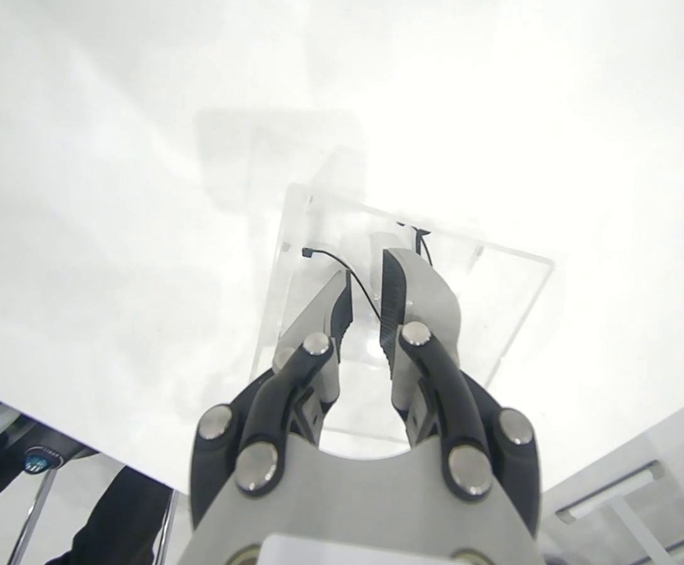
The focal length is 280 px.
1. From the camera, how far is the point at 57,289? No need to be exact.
6 inches
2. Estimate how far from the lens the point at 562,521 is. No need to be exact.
51 inches
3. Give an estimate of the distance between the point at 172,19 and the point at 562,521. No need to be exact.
80 inches
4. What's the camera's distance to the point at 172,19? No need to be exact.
4 inches
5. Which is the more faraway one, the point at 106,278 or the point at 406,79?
the point at 106,278
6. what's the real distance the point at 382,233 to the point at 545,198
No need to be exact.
3 inches
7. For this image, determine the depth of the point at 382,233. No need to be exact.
5 inches
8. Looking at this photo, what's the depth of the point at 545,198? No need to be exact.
5 inches
